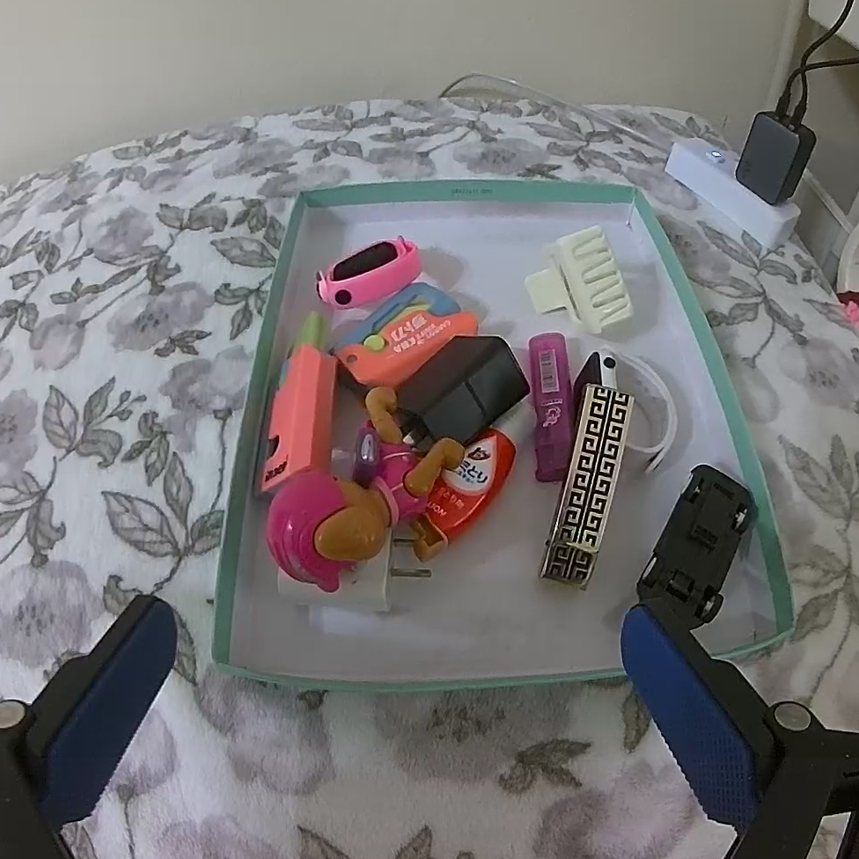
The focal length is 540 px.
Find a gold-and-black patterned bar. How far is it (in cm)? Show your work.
Pixel: (588, 491)
Opposite edges: (564, 583), (611, 390)
Size in pixels = √((611 - 564)² + (583 - 390)²) = 199 px
True size ≈ 7.9 cm
Distance from the camera = focal length × true size / size in pixels = 540 × 7.9 / 199 = 21.4 cm
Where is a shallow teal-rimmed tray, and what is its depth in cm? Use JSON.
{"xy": [740, 441], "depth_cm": 21.7}
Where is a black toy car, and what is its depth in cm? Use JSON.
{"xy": [698, 531], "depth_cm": 19.5}
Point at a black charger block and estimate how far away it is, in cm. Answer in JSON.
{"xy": [469, 385], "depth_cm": 22.0}
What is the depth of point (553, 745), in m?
0.181
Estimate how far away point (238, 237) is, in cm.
36.0
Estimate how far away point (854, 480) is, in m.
0.223
